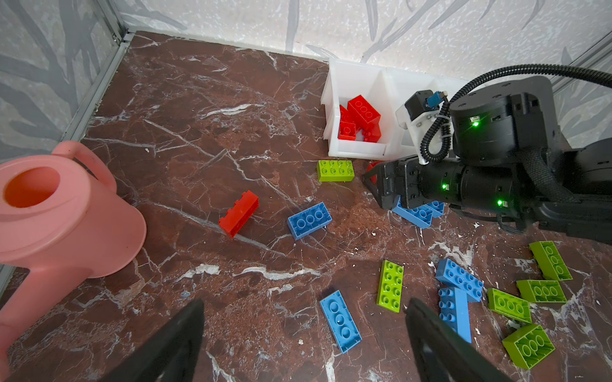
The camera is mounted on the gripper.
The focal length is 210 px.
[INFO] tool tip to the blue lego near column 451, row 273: 349 millimetres.
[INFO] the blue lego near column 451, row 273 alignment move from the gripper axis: Right: 237 millimetres and down: 177 millimetres.
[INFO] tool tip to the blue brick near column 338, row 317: 237 millimetres.
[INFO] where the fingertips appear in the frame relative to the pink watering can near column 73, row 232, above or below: Below.
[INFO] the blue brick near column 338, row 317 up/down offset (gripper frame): Down: 193 millimetres.
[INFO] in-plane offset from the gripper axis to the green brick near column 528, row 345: Right: 331 millimetres and down: 245 millimetres.
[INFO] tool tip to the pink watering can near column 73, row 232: 231 millimetres.
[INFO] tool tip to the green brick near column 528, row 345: 430 millimetres.
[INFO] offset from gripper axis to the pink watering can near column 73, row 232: Left: 207 millimetres and down: 31 millimetres.
